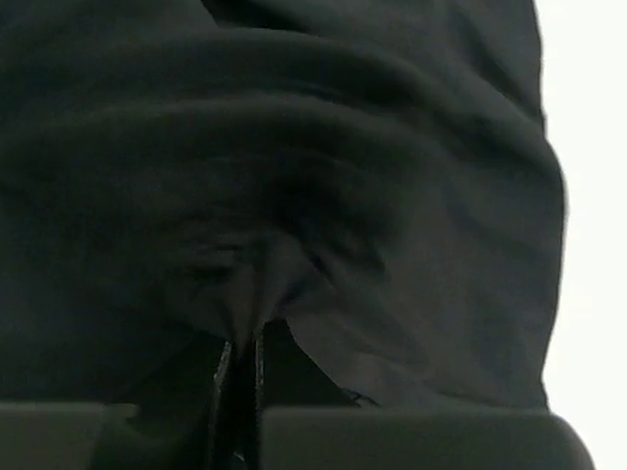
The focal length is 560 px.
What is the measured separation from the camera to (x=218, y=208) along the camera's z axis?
0.615ft

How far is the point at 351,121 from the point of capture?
21.0cm

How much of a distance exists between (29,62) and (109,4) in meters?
0.034

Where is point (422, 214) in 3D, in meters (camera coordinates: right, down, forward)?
(0.045, -0.008, 0.232)

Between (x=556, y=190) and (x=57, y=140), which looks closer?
(x=57, y=140)

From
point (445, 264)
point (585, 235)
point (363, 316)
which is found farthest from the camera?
point (585, 235)

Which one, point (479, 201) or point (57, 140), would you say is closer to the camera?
point (57, 140)

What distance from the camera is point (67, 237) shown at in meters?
0.174

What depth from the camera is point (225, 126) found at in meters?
0.188

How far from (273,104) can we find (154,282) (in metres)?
0.075

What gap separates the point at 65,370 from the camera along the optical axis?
0.176m

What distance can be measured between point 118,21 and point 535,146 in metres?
0.183

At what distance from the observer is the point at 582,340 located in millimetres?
319

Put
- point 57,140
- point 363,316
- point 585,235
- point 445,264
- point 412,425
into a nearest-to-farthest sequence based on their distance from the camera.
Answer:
point 412,425 → point 57,140 → point 363,316 → point 445,264 → point 585,235

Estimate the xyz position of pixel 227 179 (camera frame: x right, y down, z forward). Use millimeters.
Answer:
(-30, -19, 190)

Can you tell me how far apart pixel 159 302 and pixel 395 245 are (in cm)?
9.6

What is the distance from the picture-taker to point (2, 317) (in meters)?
0.173

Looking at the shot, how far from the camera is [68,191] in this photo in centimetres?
17.2

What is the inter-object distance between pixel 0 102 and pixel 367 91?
129 millimetres

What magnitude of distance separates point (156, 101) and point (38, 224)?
5.6 centimetres

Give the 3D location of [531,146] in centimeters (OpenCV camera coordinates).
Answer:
(9.7, -3.9, 25.5)

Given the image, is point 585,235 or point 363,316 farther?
point 585,235

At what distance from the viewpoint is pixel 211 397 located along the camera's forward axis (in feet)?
0.274
